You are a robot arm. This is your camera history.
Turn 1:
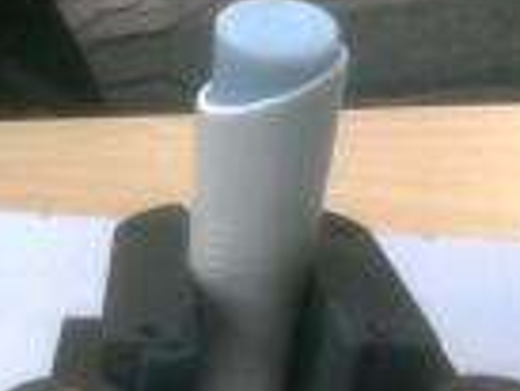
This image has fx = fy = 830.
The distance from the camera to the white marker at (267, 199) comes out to 81 millimeters.
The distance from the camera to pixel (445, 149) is 384 millimeters.
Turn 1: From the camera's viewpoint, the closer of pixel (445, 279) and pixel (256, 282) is pixel (256, 282).
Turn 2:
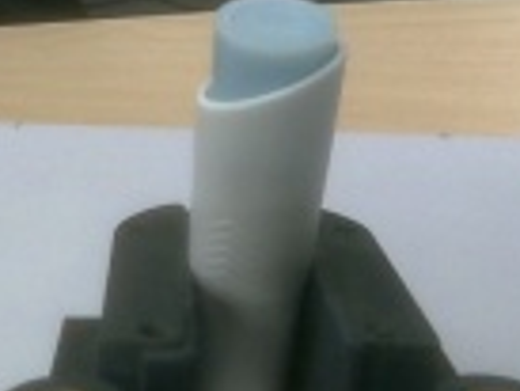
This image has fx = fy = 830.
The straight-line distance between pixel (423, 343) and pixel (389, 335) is 3 millimeters.
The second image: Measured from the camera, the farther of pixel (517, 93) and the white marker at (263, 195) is pixel (517, 93).
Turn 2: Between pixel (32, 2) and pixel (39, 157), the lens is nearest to pixel (39, 157).
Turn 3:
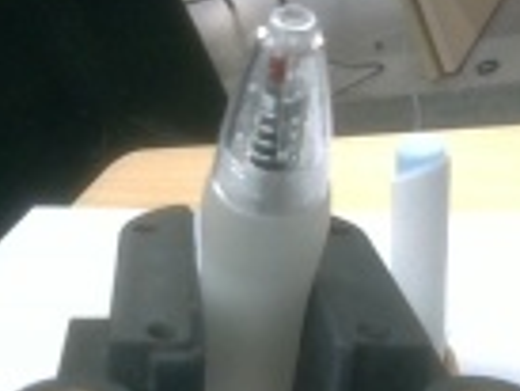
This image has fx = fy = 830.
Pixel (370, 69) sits 2098 millimeters from the camera.
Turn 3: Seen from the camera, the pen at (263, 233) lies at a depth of 78 millimeters.
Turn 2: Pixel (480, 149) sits 280 millimeters from the camera.
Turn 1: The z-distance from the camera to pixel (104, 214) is 434 millimeters.
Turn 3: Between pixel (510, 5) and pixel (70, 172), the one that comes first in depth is pixel (70, 172).
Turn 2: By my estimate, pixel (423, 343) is 76 millimeters from the camera.
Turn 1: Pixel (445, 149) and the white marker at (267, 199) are 315 millimeters apart.
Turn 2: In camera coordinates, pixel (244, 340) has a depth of 89 millimeters.
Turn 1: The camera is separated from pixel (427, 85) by 1505 millimeters.
